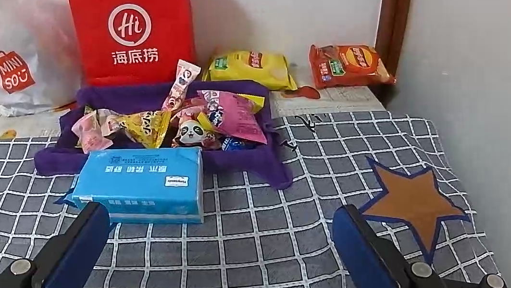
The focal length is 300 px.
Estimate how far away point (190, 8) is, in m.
0.50
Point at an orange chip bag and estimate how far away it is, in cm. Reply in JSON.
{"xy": [336, 65], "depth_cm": 60.4}
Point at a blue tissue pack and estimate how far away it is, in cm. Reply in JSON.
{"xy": [139, 185], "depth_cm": 32.7}
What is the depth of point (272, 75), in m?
0.59
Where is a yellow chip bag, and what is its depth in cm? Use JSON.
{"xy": [267, 70], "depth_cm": 59.5}
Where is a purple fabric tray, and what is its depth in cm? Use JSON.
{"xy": [61, 159], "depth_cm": 39.6}
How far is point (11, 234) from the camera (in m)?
0.32
